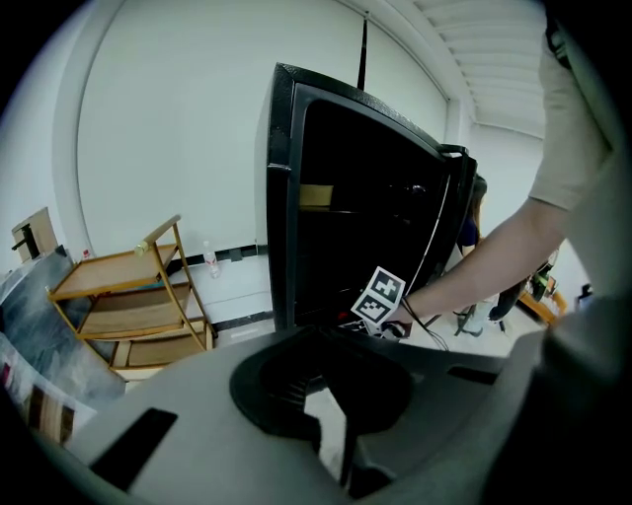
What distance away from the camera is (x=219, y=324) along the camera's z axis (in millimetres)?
861

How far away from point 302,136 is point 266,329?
112.5cm

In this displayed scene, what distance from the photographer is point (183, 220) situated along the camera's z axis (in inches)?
25.91

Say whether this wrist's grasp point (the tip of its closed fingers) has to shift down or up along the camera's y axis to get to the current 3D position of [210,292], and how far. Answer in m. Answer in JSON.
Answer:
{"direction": "down", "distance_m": 0.172}

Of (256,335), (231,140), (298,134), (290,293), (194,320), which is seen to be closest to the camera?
(298,134)

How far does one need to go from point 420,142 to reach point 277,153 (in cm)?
23.9

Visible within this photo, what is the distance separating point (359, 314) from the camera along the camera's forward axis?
0.912 feet

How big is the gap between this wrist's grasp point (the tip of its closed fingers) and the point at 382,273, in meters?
0.20

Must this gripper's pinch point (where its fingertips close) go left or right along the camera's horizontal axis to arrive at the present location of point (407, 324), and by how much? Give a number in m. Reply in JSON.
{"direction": "right", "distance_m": 0.195}

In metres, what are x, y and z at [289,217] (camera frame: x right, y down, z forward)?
(-0.028, -0.040, 0.162)

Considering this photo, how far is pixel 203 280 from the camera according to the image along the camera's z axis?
2.568ft

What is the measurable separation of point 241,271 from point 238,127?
0.85m

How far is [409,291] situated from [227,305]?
957mm

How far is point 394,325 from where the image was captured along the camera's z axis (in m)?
0.28

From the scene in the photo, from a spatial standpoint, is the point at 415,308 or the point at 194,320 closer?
the point at 415,308

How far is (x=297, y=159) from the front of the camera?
0.14 m

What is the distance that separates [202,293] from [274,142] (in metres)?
0.91

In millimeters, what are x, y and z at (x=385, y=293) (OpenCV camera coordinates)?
(126, 72, 246)

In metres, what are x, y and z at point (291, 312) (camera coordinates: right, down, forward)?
(-0.039, 0.100, 0.239)

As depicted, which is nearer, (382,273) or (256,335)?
(382,273)

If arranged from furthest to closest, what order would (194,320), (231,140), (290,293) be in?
(194,320)
(231,140)
(290,293)

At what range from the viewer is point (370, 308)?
26.0 cm

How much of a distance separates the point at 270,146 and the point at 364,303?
0.917 ft

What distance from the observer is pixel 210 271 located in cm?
77.8

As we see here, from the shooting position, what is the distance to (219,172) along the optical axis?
25.91 inches

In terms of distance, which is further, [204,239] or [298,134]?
[204,239]

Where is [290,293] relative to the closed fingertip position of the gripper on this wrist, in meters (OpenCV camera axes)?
(-0.044, 0.008, 0.108)
